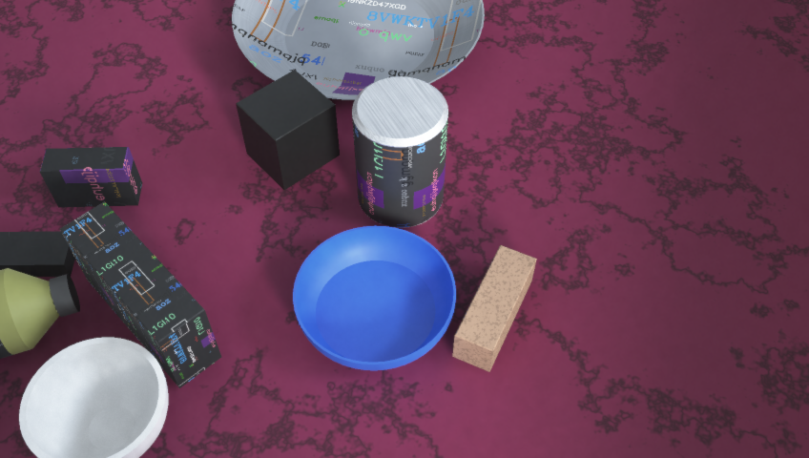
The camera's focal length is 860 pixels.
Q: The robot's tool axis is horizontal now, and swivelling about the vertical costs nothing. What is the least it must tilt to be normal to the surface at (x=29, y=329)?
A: 12 deg.
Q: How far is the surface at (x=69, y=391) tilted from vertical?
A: 36 deg.
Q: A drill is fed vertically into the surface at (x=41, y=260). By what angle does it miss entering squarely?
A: 2 deg.
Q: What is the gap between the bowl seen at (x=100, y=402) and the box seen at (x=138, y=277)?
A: 0.2 inches.
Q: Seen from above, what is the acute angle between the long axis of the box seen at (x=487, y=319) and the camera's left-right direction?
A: 65 deg.
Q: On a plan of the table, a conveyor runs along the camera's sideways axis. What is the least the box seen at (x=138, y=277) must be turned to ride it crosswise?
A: 43 deg.
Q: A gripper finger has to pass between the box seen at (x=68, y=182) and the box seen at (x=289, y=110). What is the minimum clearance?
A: 3.7 inches.
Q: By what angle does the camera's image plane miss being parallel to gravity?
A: 54 deg.
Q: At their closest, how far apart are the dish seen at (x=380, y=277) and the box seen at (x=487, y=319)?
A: 0.3 inches.
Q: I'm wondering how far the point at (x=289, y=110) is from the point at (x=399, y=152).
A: 4.9 inches.
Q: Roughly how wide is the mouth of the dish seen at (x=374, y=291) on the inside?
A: 4.7 inches.
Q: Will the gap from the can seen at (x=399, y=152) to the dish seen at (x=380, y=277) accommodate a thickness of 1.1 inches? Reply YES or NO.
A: NO.
